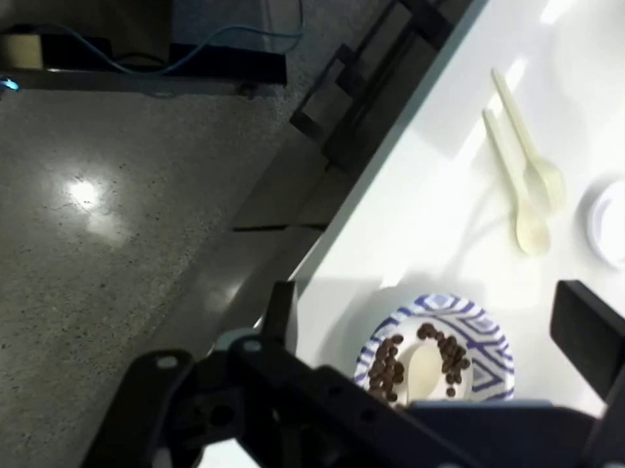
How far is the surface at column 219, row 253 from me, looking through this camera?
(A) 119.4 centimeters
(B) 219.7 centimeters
(A) 119.4 centimeters
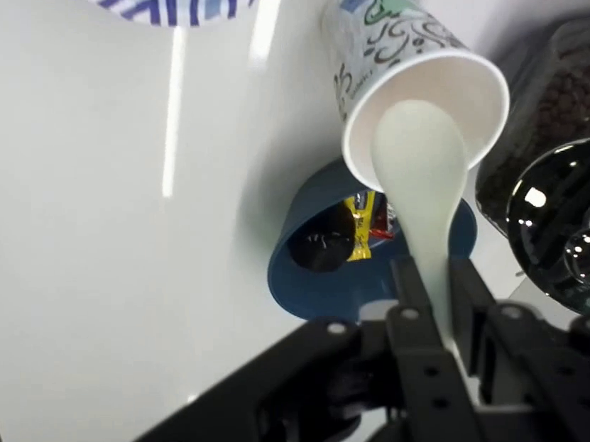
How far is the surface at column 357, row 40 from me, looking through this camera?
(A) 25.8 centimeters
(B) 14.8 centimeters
(A) 25.8 centimeters
